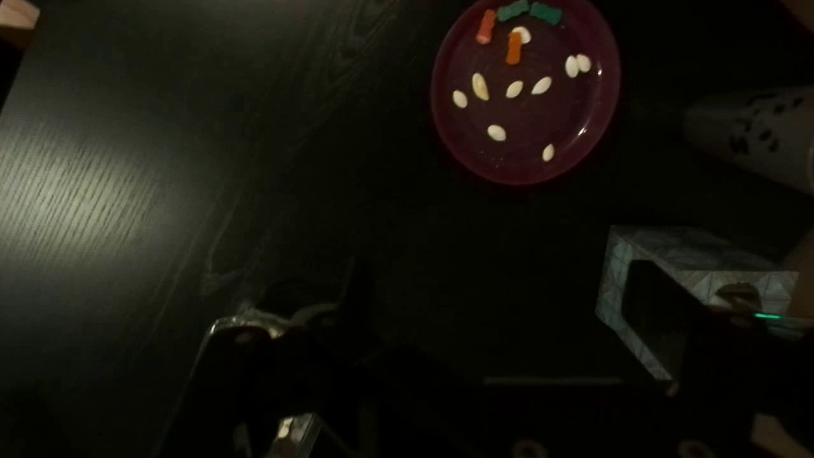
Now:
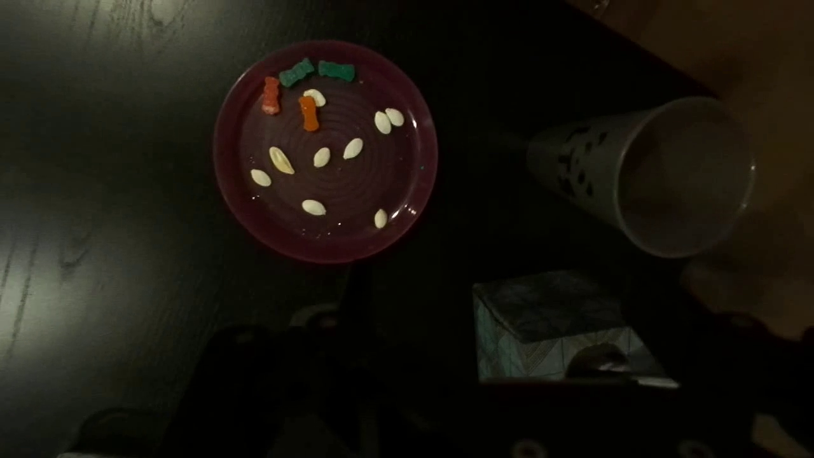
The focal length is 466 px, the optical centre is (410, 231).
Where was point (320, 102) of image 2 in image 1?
[526, 39]
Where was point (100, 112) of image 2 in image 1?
[340, 21]
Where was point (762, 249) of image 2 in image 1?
out of view
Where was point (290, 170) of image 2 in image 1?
[485, 96]
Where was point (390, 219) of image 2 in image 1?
[556, 154]
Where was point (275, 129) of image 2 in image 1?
[482, 58]
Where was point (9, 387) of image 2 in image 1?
[219, 242]
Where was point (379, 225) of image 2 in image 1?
[546, 158]
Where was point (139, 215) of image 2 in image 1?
[351, 116]
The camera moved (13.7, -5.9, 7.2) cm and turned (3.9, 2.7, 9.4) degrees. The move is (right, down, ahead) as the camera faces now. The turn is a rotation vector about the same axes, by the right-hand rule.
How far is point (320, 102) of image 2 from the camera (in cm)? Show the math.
Match in image 1: (526, 39)
Lens distortion: small
Without the rotation = (526, 39) rotated by (-3.9, -2.7, -9.4) degrees = (471, 63)
Disparity in x = 471 − 320 = 151 px
Pixels from centre = 471 − 410 = 61 px
Depth = (focal length × move right − pixels from centre × move ahead) ÷ disparity = (466 × 13.7 − 61 × 7.2) ÷ 151 = (6384.2 − 439.2) ÷ 151 = 5945 ÷ 151 = 39.4 cm
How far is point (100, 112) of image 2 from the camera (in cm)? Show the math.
Match in image 1: (340, 21)
Lens distortion: small
Without the rotation = (340, 21) rotated by (-3.9, -2.7, -9.4) degrees = (289, 72)
Disparity in x = 289 − 100 = 189 px
Pixels from centre = 289 − 410 = -121 px
Depth = (focal length × move right − pixels from centre × move ahead) ÷ disparity = (466 × 13.7 − (-121) × 7.2) ÷ 189 = (6384.2 − (-871.2)) ÷ 189 = 7255.4 ÷ 189 = 38.4 cm
